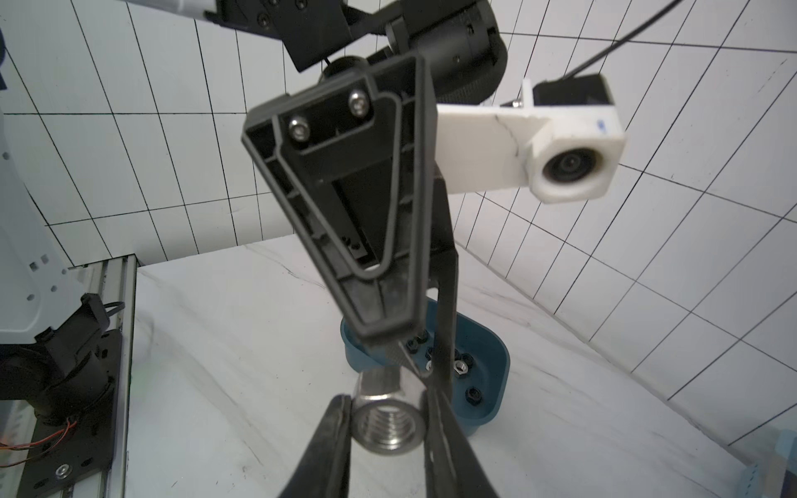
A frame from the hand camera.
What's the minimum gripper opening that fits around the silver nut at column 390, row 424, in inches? 0.8 inches
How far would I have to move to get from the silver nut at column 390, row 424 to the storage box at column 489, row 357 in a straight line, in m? 0.431 meters
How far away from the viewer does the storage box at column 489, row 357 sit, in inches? 18.5 inches
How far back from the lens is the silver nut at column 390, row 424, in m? 0.091 meters
